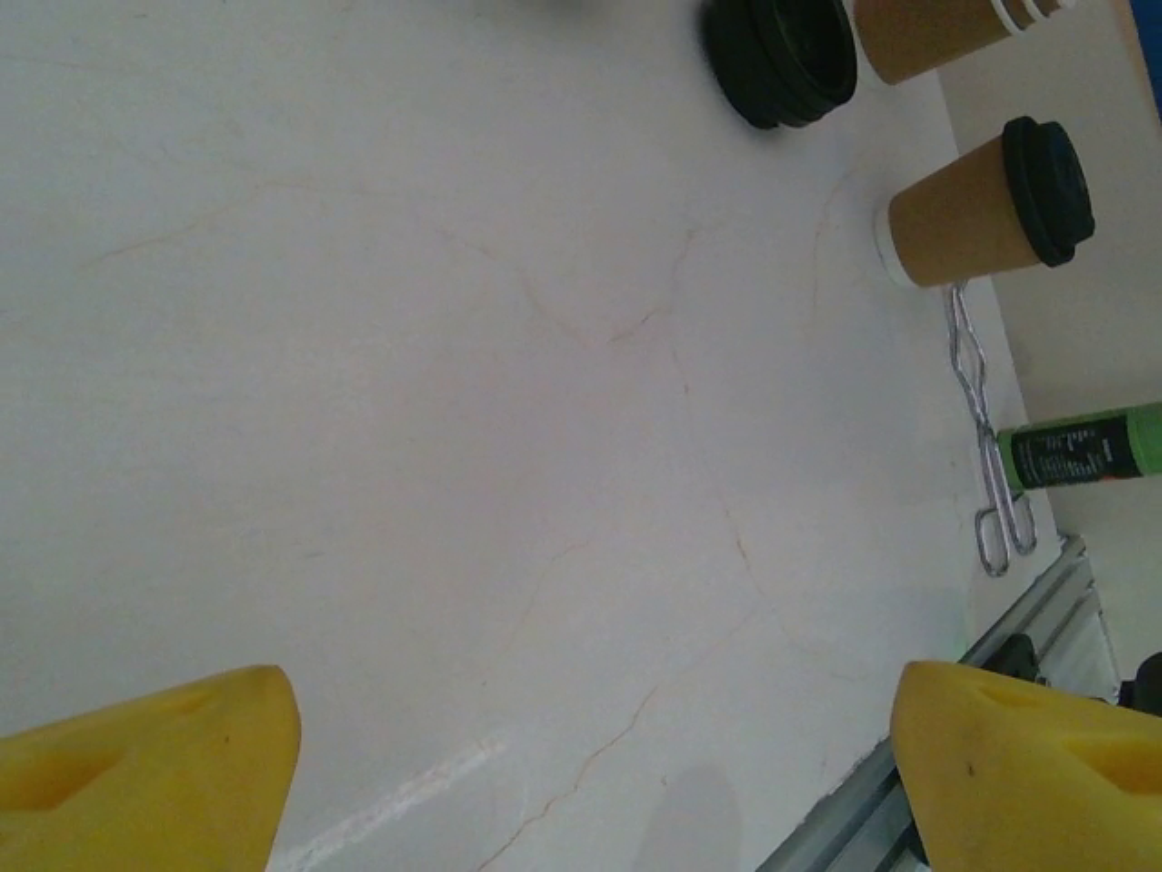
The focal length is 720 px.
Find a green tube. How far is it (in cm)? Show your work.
Position in the image: (1086, 451)
Opposite edges: (1078, 417), (1090, 482)
Span in pixels = √((1090 − 1078)² + (482 − 417)²) = 66 px
Physical span ≈ 4.6 cm
Depth = focal length × physical span ÷ span in pixels = 720 × 4.6 ÷ 66 = 50.2 cm
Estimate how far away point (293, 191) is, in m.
0.204
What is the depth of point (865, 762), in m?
0.342
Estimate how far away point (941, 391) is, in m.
0.488
